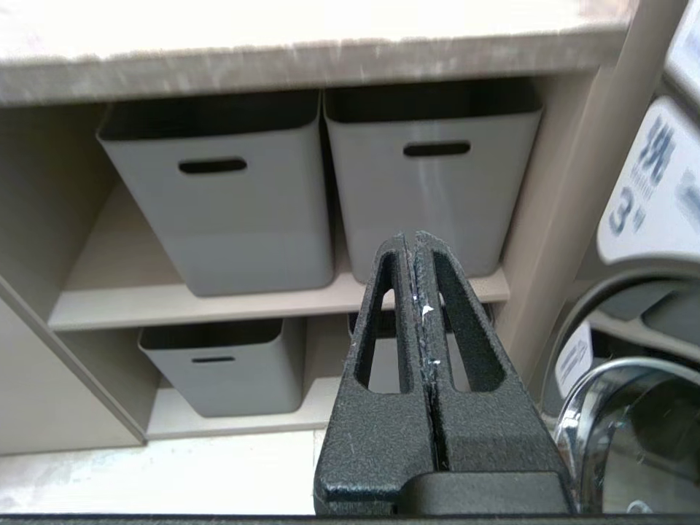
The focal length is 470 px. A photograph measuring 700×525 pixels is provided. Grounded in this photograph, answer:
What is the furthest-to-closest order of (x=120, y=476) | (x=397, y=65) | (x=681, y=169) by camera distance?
(x=120, y=476) → (x=397, y=65) → (x=681, y=169)

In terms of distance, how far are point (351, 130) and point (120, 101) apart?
0.995 feet

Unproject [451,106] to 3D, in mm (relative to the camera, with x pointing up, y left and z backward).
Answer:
(227, -147, -678)

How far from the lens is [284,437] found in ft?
3.429

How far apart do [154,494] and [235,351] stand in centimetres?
41.0

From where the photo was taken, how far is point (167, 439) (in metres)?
1.049

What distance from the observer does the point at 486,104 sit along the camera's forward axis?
65.2 cm

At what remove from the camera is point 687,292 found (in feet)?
1.103

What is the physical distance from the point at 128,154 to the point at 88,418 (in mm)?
634

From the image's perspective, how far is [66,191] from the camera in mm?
804

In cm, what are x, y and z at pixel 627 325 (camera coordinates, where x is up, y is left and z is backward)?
(-5.7, -25.2, -41.6)

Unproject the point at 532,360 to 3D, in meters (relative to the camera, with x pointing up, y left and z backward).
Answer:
(-0.162, -0.302, -0.768)

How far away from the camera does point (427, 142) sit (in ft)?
1.742

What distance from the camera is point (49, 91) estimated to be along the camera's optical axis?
0.409m

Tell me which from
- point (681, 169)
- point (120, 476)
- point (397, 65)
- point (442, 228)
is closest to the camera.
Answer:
point (681, 169)

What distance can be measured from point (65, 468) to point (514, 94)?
1.135 metres

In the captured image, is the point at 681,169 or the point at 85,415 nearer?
the point at 681,169

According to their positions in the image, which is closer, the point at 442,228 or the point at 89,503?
the point at 442,228

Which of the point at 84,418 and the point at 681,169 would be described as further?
the point at 84,418

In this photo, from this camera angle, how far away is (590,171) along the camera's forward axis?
48.1cm

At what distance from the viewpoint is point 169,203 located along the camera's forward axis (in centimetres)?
59.3

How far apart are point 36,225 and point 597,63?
76.7cm

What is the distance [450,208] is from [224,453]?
2.463ft
